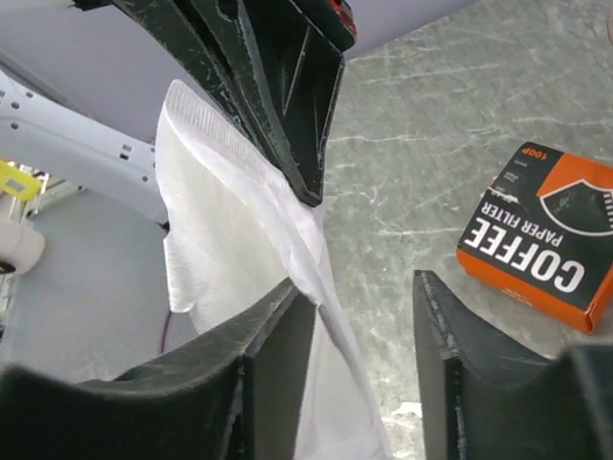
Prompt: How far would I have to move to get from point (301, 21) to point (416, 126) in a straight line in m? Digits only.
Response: 0.425

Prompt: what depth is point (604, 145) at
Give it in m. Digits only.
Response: 0.479

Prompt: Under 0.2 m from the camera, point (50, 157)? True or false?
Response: False

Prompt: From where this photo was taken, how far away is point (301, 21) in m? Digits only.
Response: 0.220

